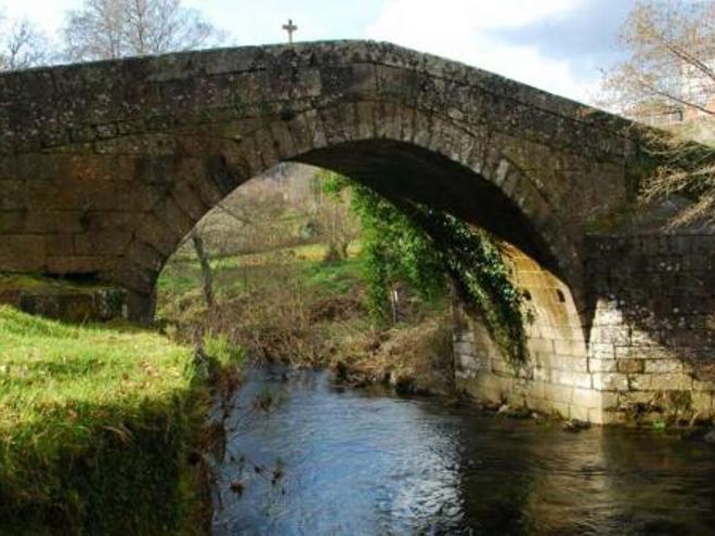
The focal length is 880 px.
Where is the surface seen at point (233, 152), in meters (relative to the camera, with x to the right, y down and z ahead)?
(-1.18, -1.11, 8.42)

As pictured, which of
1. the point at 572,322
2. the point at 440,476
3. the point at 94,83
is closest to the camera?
the point at 94,83

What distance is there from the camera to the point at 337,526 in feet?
25.7

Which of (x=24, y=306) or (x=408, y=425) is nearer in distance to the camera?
(x=24, y=306)

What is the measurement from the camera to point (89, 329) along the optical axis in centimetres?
575

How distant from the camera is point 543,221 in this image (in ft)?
35.8

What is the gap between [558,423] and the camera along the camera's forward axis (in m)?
12.0

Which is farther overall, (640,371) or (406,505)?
(640,371)

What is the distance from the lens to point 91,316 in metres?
6.63

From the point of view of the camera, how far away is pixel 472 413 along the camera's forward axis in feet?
43.4

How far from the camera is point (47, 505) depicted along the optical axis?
2.66 m

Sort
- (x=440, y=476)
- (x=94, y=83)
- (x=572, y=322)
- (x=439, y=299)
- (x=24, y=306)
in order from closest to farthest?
1. (x=24, y=306)
2. (x=94, y=83)
3. (x=440, y=476)
4. (x=572, y=322)
5. (x=439, y=299)

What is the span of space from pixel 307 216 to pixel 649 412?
745 inches

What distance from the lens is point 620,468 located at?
31.4 feet

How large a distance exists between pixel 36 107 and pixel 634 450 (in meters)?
7.39

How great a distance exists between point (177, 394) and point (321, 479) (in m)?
6.15

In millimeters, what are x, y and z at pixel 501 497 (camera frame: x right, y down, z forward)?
(1420, 2272, 8758)

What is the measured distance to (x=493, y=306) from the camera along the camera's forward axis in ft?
44.2

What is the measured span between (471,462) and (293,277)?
1125 centimetres

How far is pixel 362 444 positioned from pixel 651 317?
156 inches

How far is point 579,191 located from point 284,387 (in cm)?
637

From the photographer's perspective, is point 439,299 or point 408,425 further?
point 439,299

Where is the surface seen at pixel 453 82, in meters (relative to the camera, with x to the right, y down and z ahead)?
(1.08, -2.09, 9.99)
